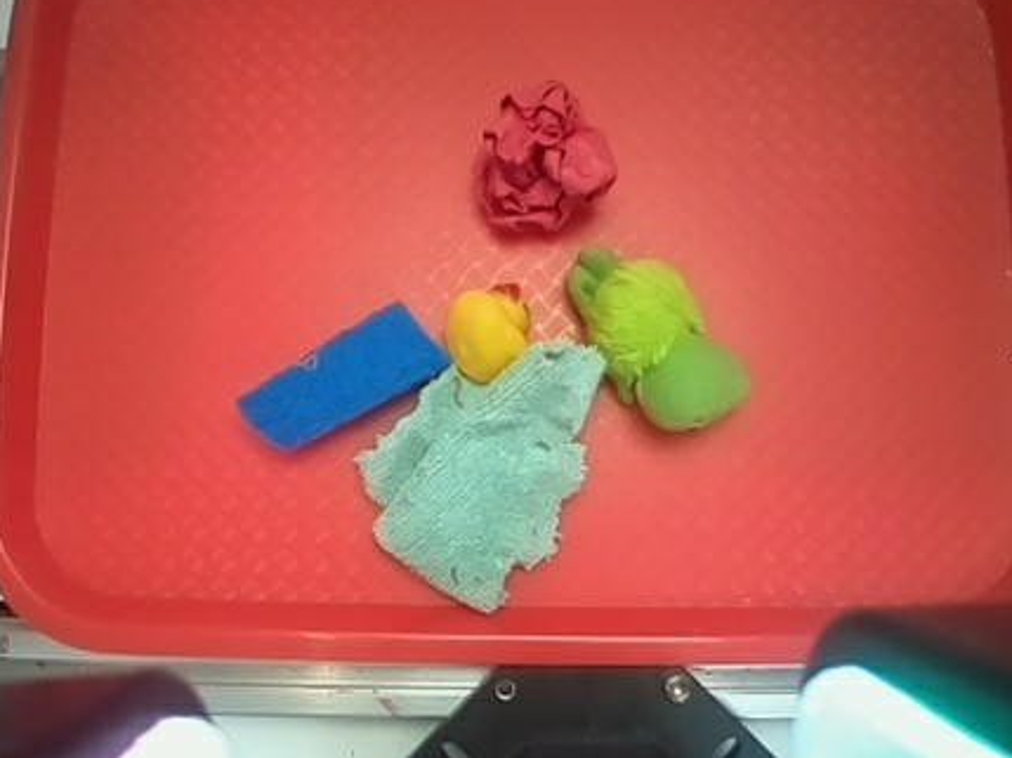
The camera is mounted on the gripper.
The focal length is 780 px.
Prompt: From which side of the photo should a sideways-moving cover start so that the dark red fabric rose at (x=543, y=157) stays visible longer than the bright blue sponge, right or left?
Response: left

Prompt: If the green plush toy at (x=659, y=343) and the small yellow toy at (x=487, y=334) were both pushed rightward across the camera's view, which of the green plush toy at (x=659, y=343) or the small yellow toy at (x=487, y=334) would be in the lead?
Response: the green plush toy

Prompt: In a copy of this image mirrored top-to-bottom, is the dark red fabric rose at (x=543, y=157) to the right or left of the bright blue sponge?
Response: right

